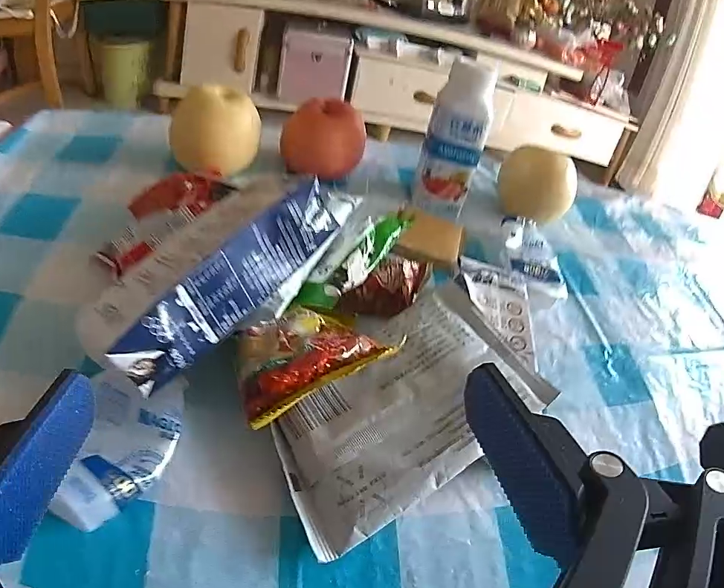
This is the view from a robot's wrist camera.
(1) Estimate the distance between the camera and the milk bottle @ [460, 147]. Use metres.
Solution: about 0.362 metres
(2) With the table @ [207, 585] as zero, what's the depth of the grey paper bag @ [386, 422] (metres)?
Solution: about 0.055 metres
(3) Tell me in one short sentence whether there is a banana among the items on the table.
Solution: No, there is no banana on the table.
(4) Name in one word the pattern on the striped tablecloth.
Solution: Checked
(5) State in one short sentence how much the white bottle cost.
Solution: I can't tell the bottle's price from the photo.
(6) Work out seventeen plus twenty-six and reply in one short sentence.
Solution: Seventeen plus twenty-six is forty-three.
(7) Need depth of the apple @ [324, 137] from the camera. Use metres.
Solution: about 0.364 metres
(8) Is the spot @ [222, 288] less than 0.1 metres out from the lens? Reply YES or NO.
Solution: NO
